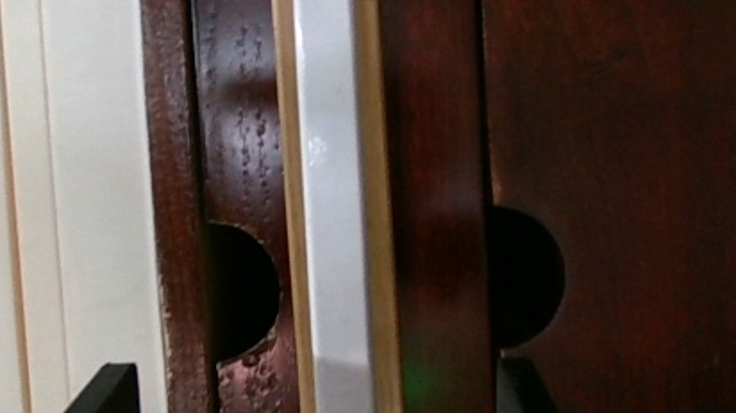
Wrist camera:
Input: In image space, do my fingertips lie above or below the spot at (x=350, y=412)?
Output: above
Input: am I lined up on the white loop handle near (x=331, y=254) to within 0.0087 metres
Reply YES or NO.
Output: NO
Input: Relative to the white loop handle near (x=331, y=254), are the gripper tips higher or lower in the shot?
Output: lower
